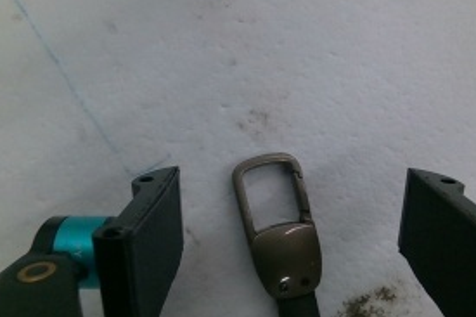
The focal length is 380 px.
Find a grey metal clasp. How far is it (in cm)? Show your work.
Pixel: (284, 245)
Endpoints: (262, 157), (296, 295)
Size in the image = √((296 − 262)² + (295 − 157)²) = 142 px
Real size ≈ 4.3 cm
Distance from the camera = focal length × real size ÷ size in the image = 380 × 4.3 ÷ 142 = 11.5 cm
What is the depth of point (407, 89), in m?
0.125
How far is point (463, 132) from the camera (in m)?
0.127
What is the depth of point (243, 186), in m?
0.116
